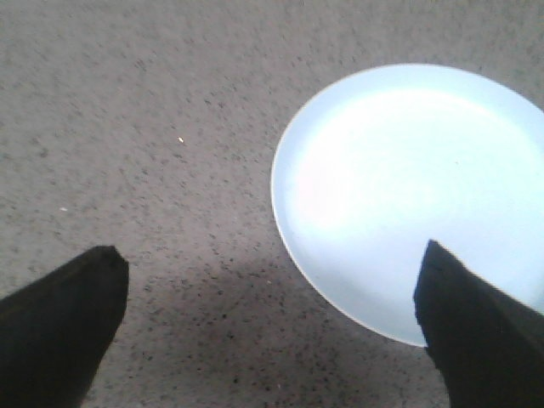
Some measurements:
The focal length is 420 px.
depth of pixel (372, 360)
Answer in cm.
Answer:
22.0
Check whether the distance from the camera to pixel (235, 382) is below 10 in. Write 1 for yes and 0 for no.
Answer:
1
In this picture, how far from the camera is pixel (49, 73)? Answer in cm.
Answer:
31.9
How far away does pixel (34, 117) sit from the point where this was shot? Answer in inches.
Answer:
11.8
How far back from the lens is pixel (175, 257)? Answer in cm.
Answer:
24.9
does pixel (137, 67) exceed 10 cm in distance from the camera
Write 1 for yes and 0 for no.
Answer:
1
